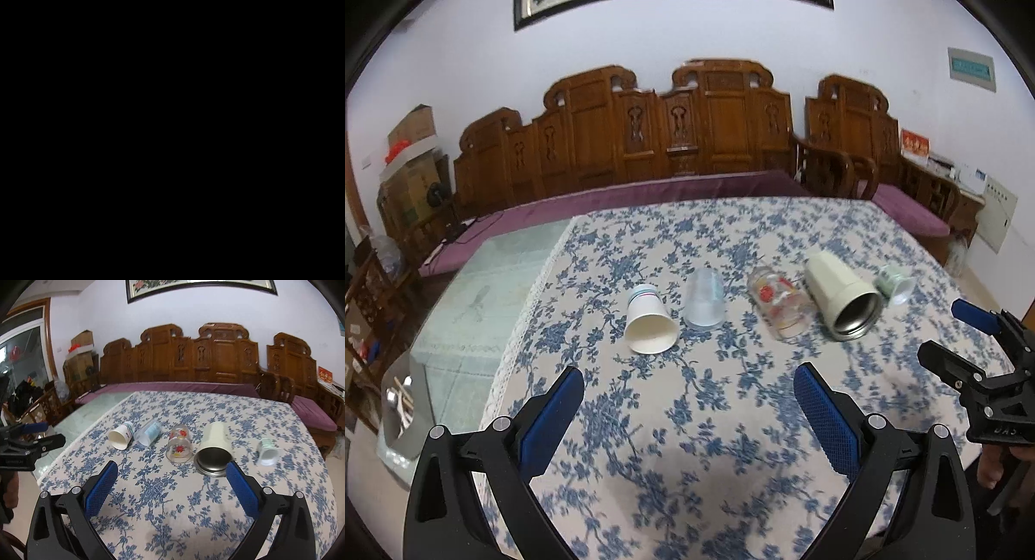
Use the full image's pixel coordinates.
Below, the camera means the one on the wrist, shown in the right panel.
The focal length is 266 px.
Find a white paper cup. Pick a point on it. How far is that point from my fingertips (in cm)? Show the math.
Where the fingertips would meet: at (689, 361), depth ≈ 13.1 cm
White paper cup: at (649, 323), depth ≈ 33.2 cm
Ahead = object depth - fingertip depth = 33.2 - 13.1 = 20.1 cm
Right of the fingertips ≈ -5.1 cm
Down from the fingertips ≈ 0.3 cm
Distance = √(ahead² + right² + down²) = √(20.1² + (-5.1)² + 0.3²) = 20.7 cm
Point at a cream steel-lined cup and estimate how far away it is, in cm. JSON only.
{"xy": [841, 293], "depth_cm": 31.5}
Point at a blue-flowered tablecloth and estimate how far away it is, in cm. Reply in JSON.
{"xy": [672, 431], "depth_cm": 27.3}
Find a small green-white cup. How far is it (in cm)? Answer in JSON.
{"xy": [894, 282], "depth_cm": 36.1}
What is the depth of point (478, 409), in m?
0.28
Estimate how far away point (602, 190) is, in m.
1.21
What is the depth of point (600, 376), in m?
0.33
